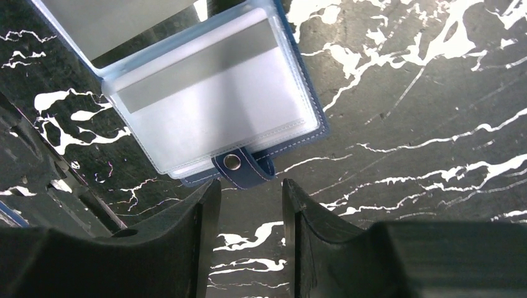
**How far ahead of the fingertips is the card holder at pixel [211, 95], measured along the gripper's pointing direction? I need it in millimeters. Number only.**
25

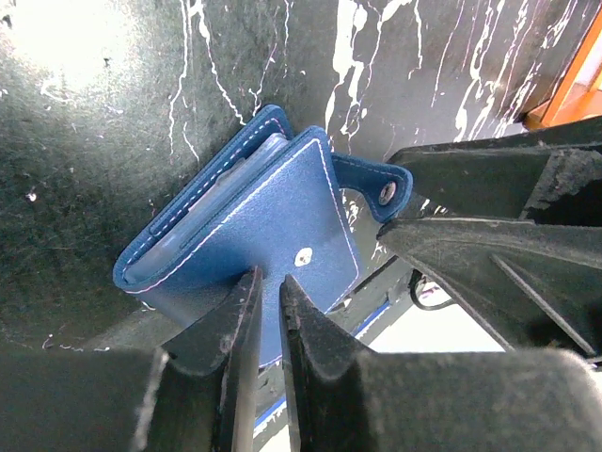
**How far ahead of the fingertips is the blue cover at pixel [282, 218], measured along the gripper's pointing direction? I need it in millimeters. Number only.**
10

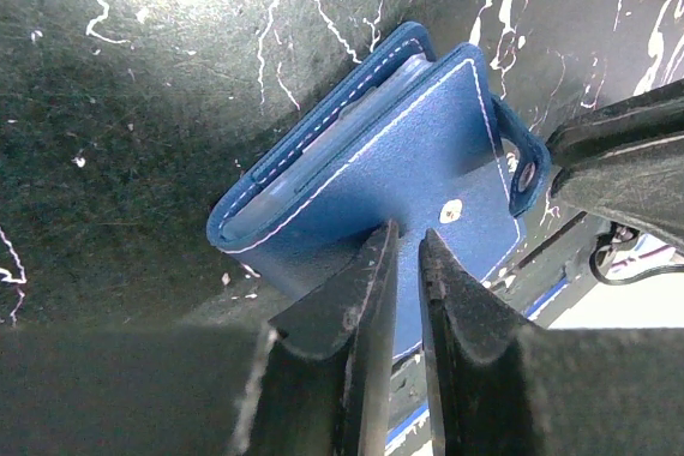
**How far ahead of the fingertips is the blue cover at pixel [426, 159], measured along the gripper's pointing direction? I need it in millimeters. Number only.**
10

